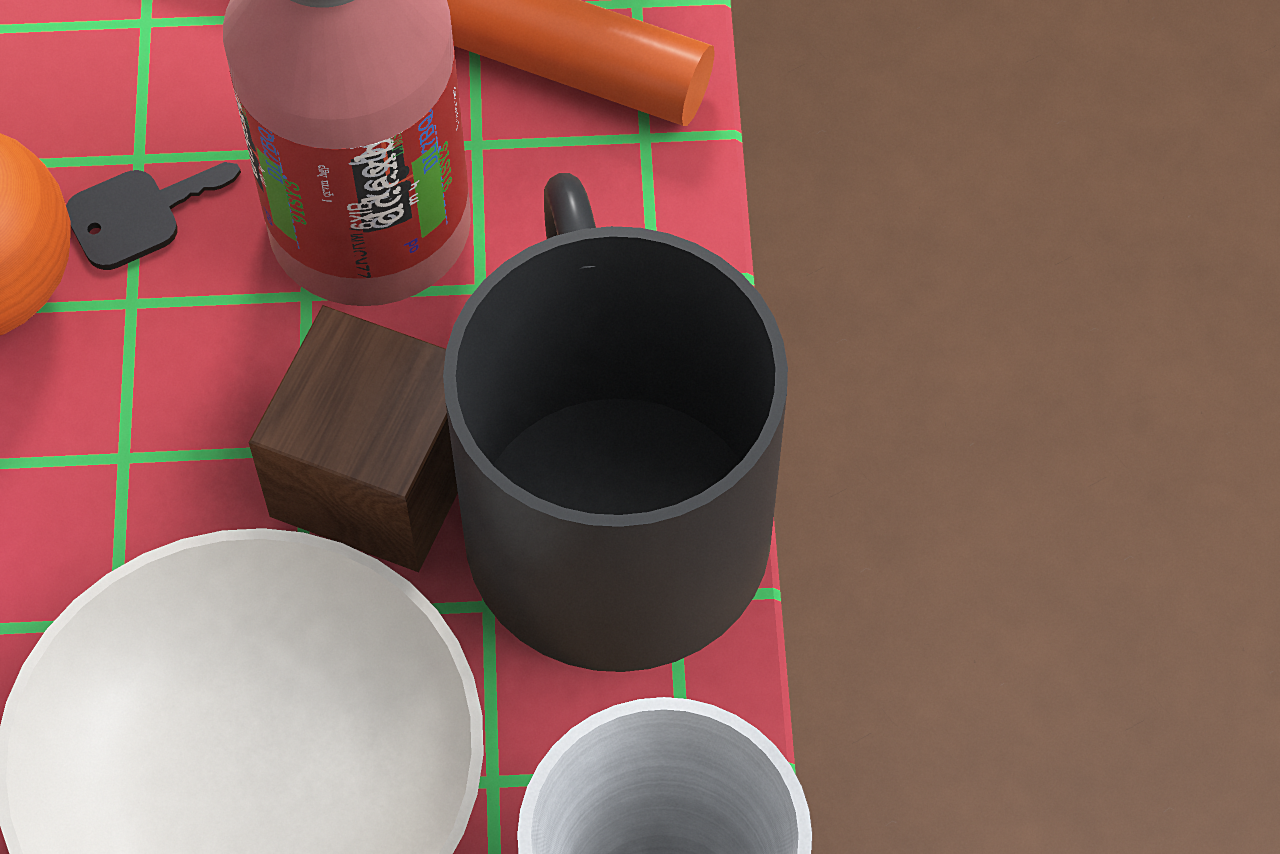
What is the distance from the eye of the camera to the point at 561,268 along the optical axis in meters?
0.64

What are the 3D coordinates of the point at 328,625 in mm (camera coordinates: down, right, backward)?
(52, -81, -664)

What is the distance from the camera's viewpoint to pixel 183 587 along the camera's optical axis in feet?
2.17

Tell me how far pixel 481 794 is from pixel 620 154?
7.89 inches

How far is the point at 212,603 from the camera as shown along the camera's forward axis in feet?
2.18

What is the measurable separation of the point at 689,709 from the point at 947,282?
1276 mm

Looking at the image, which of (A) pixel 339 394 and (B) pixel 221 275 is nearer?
(A) pixel 339 394

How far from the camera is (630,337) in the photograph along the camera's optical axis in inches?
26.49

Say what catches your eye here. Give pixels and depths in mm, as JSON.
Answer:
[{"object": "key", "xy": [135, 213], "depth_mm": 733}, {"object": "mug", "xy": [615, 427], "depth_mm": 698}]

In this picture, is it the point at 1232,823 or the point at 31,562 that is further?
the point at 1232,823

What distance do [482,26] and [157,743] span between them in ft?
0.76

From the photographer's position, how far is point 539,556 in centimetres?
61.7

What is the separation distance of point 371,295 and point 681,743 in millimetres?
187

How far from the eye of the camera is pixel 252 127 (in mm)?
663

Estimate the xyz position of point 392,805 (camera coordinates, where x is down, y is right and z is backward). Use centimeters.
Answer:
(9.6, -6.3, -64.5)

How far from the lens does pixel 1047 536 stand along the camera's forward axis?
1.73 metres

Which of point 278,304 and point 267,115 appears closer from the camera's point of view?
point 267,115

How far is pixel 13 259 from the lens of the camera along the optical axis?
68.0 cm
